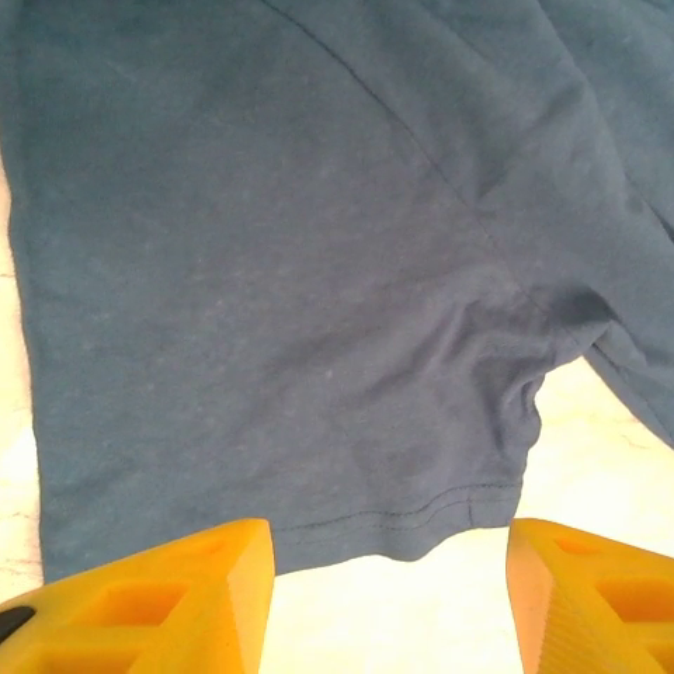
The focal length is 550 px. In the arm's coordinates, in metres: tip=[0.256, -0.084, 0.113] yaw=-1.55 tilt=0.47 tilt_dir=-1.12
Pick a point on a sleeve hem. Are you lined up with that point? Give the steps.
Sleeve hem: pixel (365, 521)
Where the gripper would land: (258, 376)
Offset right in the picture ≈ 0.038 m
Offset up in the picture ≈ -0.066 m
Picture right, in the arm's axes = (cos(yaw), sin(yaw)) = (cos(-1.55), sin(-1.55)) = (0.021, -1.000)
Picture up, in the arm's axes = (-sin(yaw), cos(yaw)) = (1.000, 0.021)
Move = offset right × picture right + offset up × picture up = 0.038 × (0.021, -1.000) + (-0.066) × (1.000, 0.021) = (-0.065, -0.039) m
Target = tip + move = (0.256, -0.084) + (-0.065, -0.039) = (0.191, -0.123) m
Distance to move = √((-0.065)² + (-0.039)²) = 0.076 m
Lined up (within 0.02 m)? 0.076 ≥ 0.02, so no
